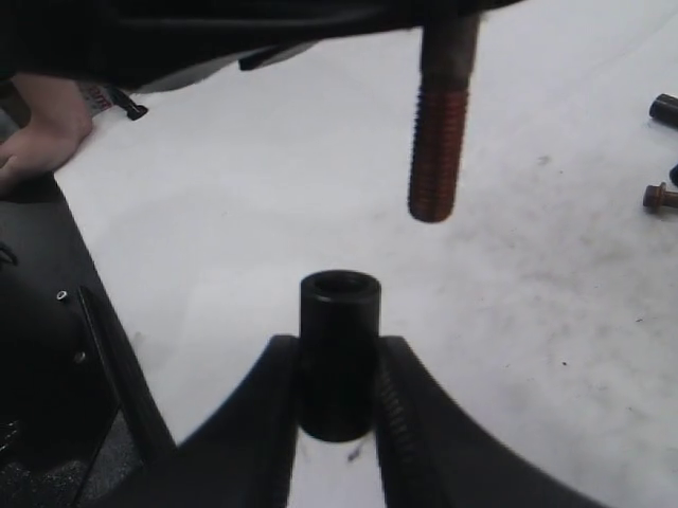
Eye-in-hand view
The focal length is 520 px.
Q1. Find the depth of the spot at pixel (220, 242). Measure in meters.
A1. 0.435

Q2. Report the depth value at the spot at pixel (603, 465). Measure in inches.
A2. 10.3

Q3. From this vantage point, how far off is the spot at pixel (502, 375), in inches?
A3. 11.9

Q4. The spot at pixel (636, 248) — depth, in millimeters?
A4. 330

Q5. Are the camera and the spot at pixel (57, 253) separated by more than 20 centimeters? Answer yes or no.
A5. Yes.

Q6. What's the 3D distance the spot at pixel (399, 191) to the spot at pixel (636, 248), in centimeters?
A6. 16.9

